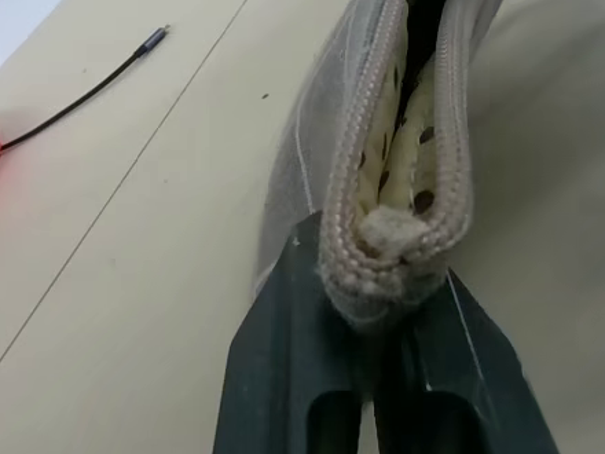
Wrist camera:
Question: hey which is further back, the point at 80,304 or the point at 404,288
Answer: point at 80,304

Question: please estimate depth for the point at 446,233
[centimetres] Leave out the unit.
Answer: 6.3

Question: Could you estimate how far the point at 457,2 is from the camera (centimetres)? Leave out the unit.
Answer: 10.3

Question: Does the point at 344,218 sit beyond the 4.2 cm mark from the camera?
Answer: yes

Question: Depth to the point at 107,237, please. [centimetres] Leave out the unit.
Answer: 27.3

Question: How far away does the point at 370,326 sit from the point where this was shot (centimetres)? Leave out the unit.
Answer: 6.3

